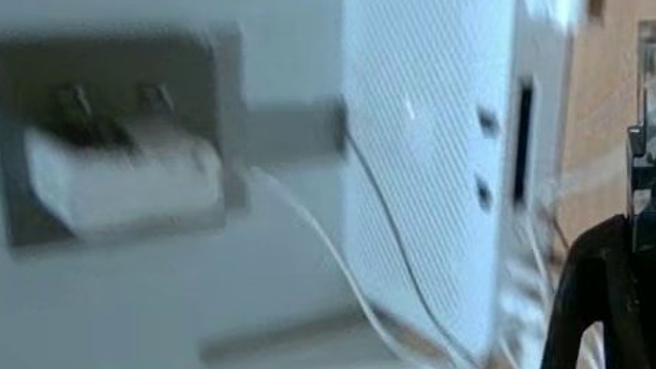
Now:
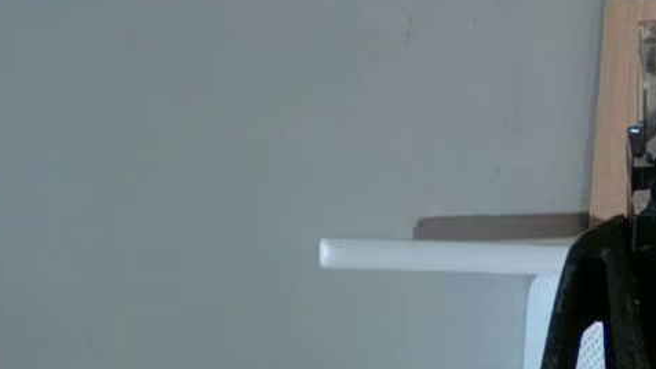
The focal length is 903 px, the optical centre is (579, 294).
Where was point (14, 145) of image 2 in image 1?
out of view
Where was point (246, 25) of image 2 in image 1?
out of view
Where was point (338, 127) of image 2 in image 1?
out of view
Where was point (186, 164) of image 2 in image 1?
out of view
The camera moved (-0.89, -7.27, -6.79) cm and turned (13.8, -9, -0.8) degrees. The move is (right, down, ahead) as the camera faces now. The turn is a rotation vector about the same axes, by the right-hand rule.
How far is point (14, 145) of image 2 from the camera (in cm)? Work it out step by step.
In image 1: out of view, so can't triangulate
Depth: about 36.5 cm
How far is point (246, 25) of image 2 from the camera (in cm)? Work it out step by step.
In image 1: out of view, so can't triangulate
Depth: about 40.6 cm
